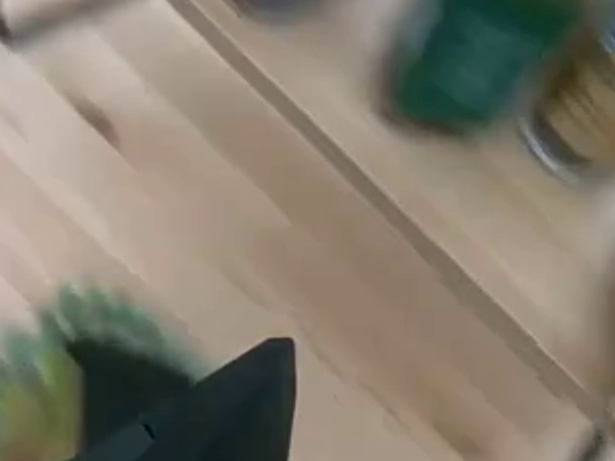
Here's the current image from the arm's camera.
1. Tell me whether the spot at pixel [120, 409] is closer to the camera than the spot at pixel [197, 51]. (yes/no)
Yes
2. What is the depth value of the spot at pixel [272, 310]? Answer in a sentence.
The camera is 14.0 inches from the spot at pixel [272, 310].
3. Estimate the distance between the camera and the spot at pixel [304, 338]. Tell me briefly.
Close to 13.9 inches.
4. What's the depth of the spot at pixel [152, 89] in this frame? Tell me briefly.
Roughly 16.0 inches from the viewpoint.
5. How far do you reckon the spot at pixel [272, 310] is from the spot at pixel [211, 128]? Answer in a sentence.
They're about 4.7 inches apart.
